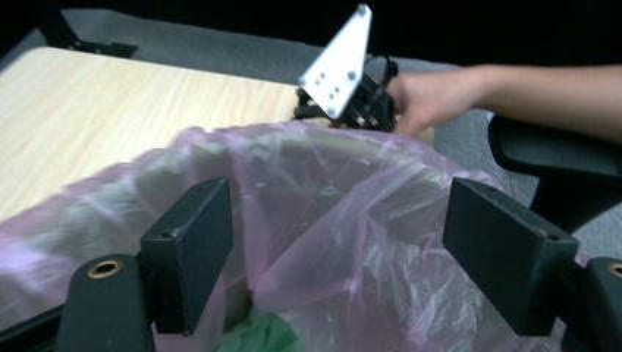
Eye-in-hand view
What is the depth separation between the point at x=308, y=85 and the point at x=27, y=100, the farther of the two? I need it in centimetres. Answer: about 14.6 centimetres
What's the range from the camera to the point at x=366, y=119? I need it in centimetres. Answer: about 29.0 centimetres
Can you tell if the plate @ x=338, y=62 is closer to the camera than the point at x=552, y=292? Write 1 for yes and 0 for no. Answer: 0
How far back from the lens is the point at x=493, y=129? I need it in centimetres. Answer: about 34.5 centimetres
